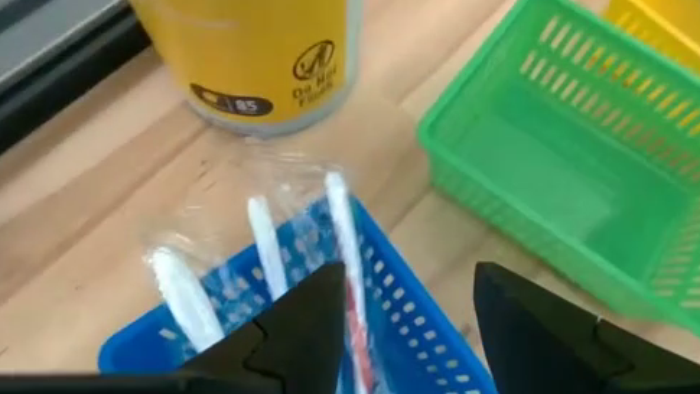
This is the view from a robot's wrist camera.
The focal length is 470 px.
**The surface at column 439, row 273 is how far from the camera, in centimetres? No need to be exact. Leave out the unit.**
24

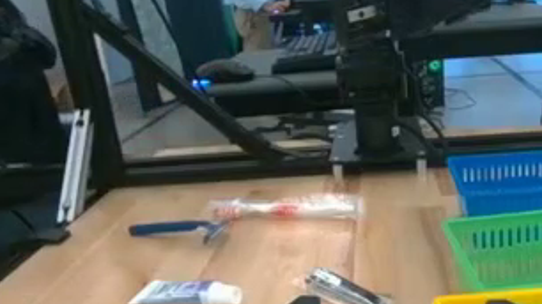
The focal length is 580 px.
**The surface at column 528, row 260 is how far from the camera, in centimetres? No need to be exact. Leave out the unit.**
42

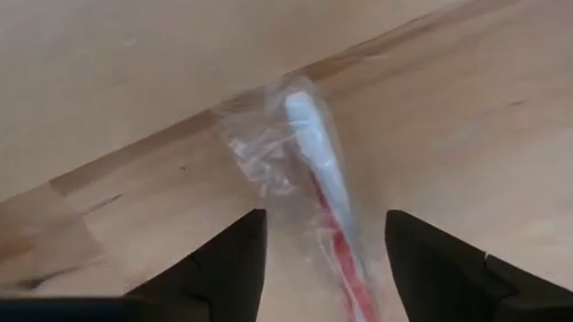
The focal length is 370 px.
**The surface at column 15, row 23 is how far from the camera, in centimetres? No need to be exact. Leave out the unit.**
9

